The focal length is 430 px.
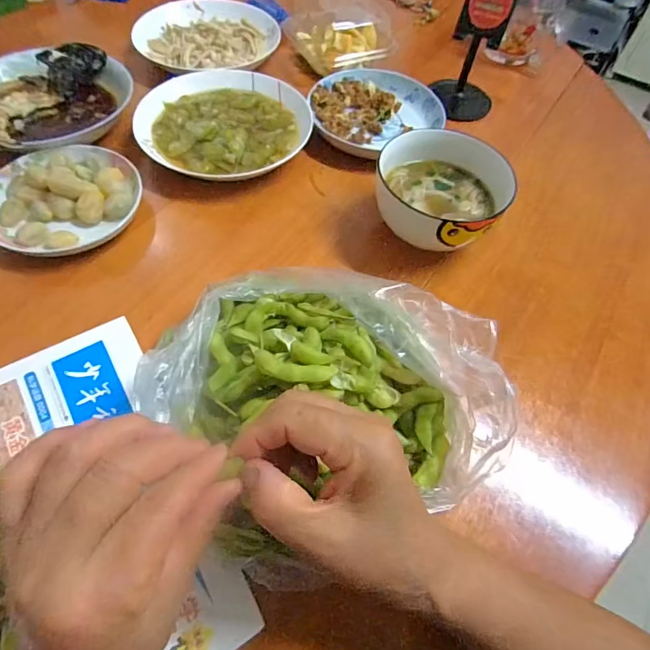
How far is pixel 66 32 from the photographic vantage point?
782 mm

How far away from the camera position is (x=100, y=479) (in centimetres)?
17.8

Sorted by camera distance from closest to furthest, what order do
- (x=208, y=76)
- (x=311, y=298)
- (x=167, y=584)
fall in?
(x=167, y=584) < (x=311, y=298) < (x=208, y=76)

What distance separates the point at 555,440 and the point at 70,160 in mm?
561

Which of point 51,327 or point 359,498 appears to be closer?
point 359,498

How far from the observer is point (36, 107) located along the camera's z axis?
1.719ft

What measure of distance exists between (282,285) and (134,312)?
147mm

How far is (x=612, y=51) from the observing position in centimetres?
216.7

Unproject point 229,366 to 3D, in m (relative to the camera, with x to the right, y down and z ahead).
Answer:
(-0.075, 0.032, 0.336)

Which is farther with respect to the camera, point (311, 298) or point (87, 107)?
point (87, 107)

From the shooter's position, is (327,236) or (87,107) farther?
(87,107)

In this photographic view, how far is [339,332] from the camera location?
1.083 feet

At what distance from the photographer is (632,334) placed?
423 mm

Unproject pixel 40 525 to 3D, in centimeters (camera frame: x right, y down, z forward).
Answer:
(-11.4, 8.0, 17.3)

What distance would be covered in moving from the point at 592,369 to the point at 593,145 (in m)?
0.37

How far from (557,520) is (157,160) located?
0.52 m

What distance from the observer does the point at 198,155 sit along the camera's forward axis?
0.49 metres

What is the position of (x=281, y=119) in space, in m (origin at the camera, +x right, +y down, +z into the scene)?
(-0.055, -0.261, 0.545)

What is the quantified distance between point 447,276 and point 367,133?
232 mm

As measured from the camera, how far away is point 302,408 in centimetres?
20.6

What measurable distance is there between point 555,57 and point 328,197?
500 mm

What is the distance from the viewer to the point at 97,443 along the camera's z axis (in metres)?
0.19

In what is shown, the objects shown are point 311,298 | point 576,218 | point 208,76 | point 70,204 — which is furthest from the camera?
point 208,76
